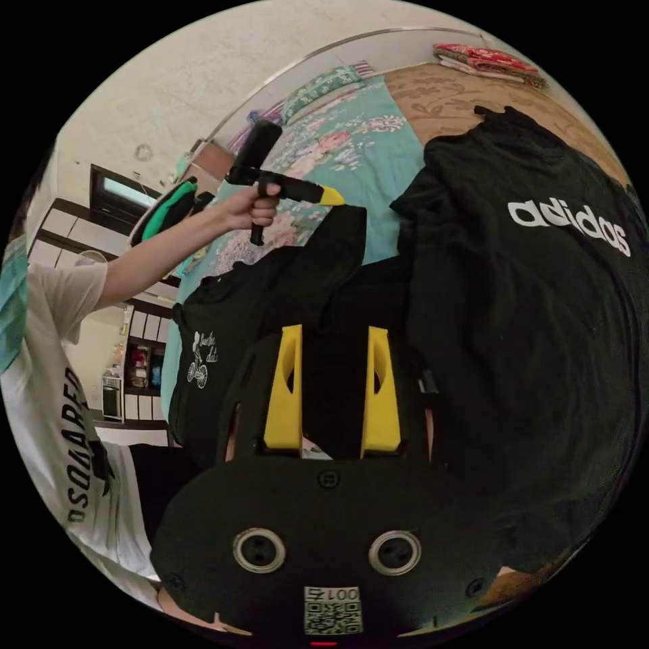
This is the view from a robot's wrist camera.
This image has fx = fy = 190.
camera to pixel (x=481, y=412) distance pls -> 0.122 m
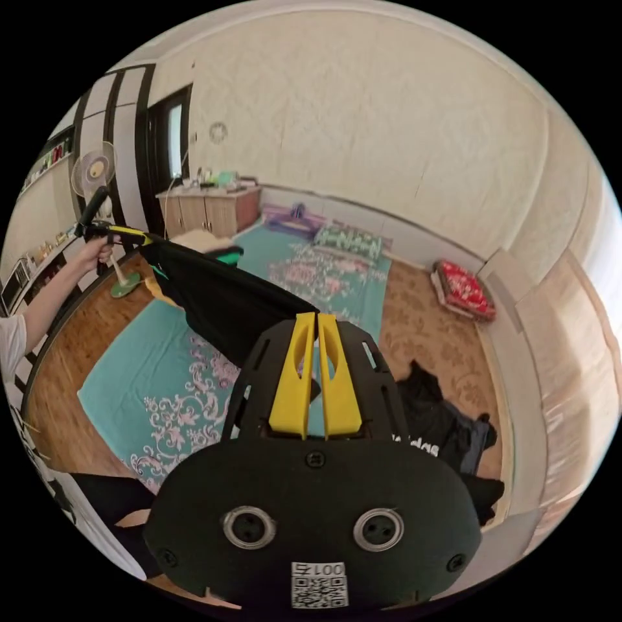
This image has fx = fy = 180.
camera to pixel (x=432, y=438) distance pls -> 0.657 m
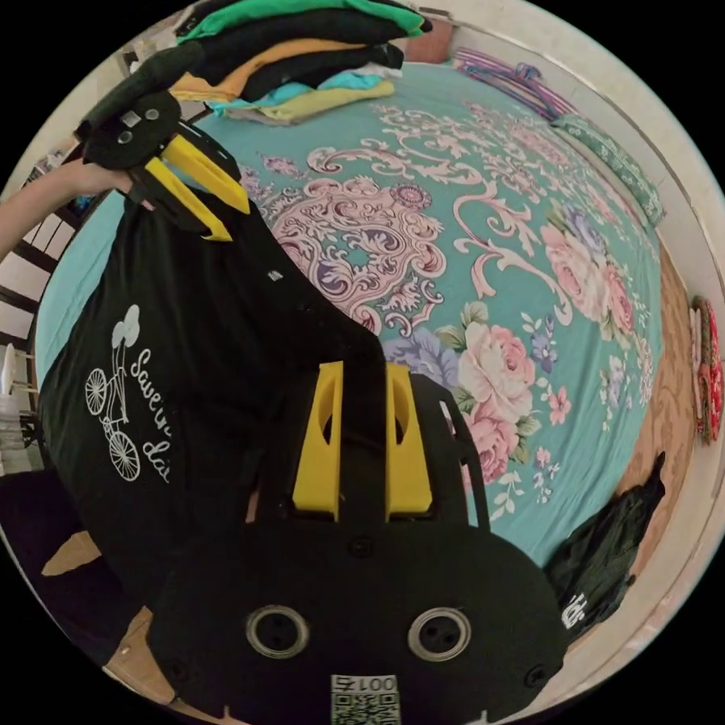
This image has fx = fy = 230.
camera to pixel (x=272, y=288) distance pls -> 0.232 m
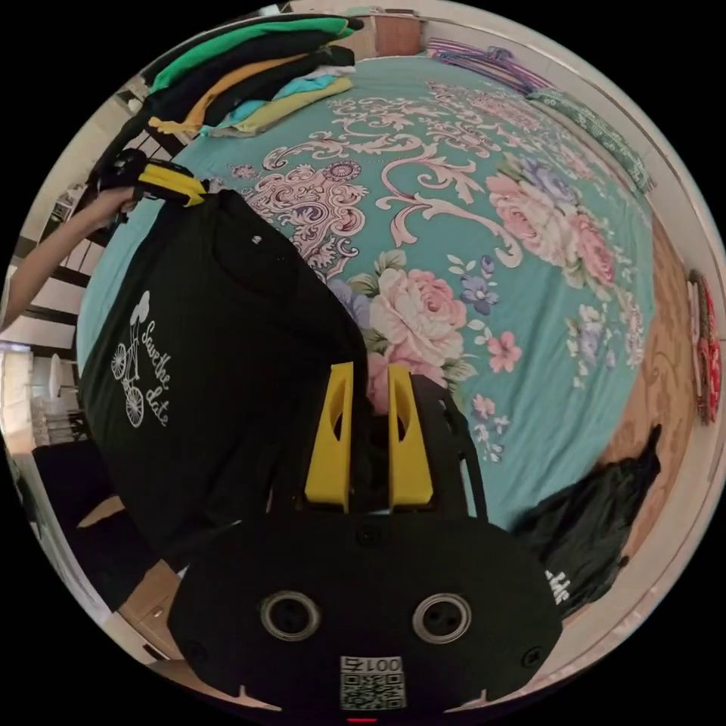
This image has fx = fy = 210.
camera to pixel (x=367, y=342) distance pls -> 0.241 m
